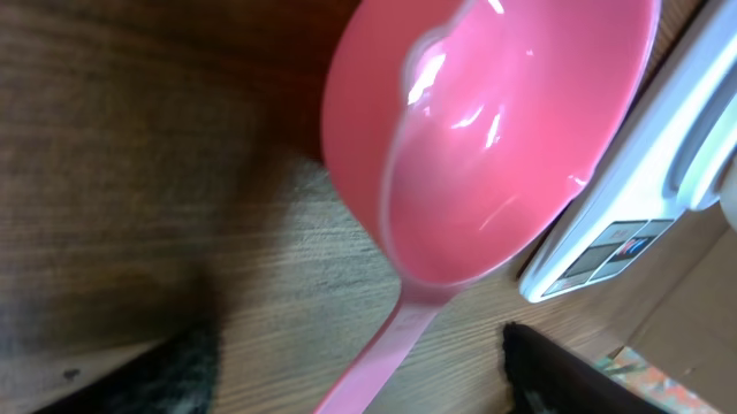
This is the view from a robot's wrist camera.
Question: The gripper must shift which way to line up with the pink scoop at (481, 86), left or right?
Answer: Right

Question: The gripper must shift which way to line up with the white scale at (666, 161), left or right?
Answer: Right

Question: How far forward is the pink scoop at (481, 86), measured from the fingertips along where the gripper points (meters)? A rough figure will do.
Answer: 0.03 m

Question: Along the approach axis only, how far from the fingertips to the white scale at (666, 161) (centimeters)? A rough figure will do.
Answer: 9 cm

